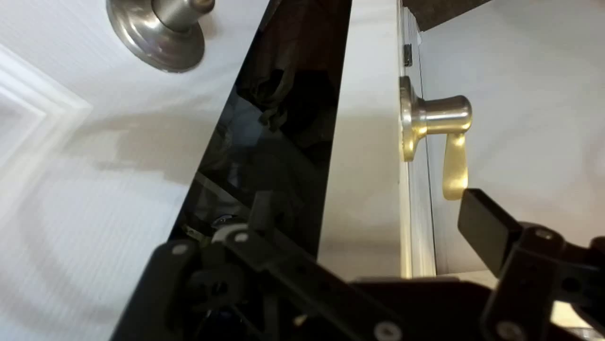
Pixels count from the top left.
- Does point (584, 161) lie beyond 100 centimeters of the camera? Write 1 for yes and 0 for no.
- 0
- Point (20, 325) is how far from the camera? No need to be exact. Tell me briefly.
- Somewhere near 14 centimeters.
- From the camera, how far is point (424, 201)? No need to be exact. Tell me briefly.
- Maybe 70 centimeters.
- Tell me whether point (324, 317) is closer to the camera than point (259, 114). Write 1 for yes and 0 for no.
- 1
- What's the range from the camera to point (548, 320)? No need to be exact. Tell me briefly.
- 7 centimeters or so.
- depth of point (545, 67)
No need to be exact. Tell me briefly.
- 81 centimeters, roughly.
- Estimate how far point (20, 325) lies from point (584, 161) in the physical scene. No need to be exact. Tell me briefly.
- Around 81 centimeters.
